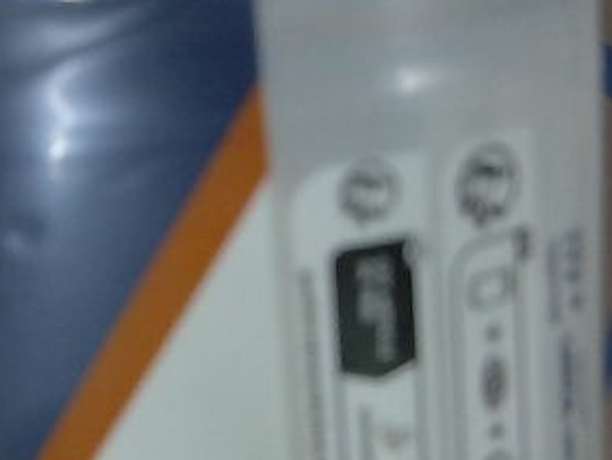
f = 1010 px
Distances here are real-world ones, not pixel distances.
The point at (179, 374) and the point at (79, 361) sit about 1.0 centimetres from each other.
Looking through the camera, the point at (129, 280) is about 10.0 centimetres away.
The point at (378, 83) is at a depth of 10.7 centimetres.
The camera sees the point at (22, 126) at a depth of 9.9 centimetres.
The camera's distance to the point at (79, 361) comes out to 10.1 centimetres.
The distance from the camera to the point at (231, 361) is 10.1 centimetres.
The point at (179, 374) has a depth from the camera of 10.0 centimetres.
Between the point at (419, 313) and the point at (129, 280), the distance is 3.4 centimetres.
